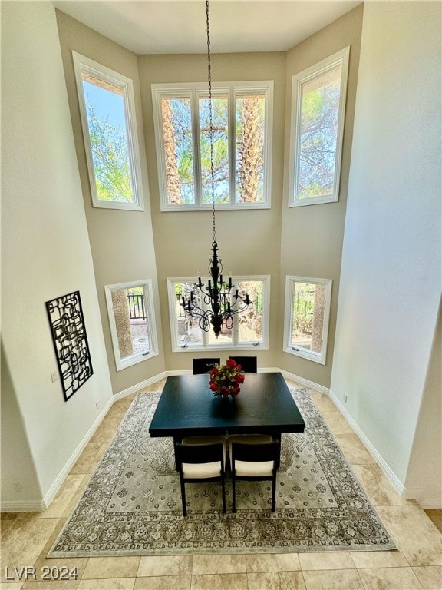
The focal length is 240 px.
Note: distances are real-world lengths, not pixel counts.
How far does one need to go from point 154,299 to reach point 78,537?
3.51m

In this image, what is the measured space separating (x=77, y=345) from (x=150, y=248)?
222cm

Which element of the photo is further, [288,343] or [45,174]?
[288,343]

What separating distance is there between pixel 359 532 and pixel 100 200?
5.56 meters

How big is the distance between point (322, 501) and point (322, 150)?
5.16 m

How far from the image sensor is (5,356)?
2.42m

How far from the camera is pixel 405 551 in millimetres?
2377

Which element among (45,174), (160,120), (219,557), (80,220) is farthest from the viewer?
(160,120)

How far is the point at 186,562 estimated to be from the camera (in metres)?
2.32

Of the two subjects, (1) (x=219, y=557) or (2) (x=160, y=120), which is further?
(2) (x=160, y=120)

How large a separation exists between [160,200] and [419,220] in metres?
4.11

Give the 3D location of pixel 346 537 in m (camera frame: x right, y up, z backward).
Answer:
(1.28, -2.46, -2.49)

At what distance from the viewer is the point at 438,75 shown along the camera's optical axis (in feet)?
7.59

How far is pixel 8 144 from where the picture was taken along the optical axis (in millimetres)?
2576

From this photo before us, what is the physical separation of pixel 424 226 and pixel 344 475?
10.3 ft

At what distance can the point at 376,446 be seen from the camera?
3.35 metres

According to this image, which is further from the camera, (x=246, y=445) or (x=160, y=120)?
(x=160, y=120)

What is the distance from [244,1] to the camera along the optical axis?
11.1ft

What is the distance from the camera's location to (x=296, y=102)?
4367 mm

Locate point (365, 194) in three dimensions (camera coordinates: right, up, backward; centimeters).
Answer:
(207, 143, -350)

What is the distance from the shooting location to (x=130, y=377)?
4.98 metres

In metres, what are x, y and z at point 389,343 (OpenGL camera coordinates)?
(2.11, -0.60, -3.06)

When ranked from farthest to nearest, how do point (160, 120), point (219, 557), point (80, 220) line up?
point (160, 120), point (80, 220), point (219, 557)
